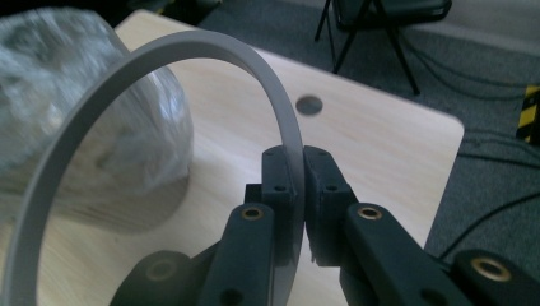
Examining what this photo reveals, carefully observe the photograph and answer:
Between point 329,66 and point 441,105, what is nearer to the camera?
point 441,105

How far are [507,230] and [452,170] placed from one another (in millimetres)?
266

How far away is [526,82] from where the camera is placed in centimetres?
125.1

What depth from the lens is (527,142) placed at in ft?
3.680

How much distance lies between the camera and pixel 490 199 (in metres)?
1.036

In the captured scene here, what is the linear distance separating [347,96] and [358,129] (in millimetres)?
74

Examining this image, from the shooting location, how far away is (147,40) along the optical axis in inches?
25.65

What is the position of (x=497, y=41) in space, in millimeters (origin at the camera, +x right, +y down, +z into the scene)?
(1127, -549, 1359)

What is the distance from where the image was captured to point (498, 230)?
986 mm

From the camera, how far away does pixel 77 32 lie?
0.988ft

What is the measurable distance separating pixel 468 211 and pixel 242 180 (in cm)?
99.1

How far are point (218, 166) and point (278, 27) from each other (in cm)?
137.9

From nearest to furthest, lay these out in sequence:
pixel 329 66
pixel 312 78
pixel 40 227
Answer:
pixel 40 227, pixel 312 78, pixel 329 66

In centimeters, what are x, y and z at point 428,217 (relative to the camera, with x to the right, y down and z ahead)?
(22.6, 9.2, 39.1)

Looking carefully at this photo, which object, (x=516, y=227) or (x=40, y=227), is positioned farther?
(x=516, y=227)

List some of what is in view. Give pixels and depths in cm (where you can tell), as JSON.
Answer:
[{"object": "ring", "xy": [192, 47]}, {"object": "bagged bin", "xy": [143, 134], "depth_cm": 29.1}]

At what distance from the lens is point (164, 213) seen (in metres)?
0.440

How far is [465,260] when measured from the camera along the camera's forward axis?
0.184ft
